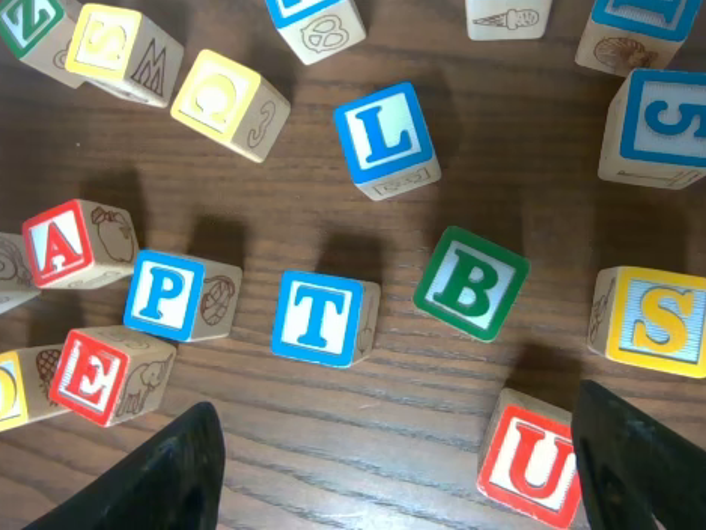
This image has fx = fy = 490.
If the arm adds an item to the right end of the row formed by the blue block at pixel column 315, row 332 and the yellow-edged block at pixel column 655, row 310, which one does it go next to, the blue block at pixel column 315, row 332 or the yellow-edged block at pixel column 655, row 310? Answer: the yellow-edged block
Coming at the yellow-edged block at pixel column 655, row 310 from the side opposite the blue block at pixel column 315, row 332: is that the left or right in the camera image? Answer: right
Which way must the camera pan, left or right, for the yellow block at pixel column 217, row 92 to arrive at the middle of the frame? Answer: left
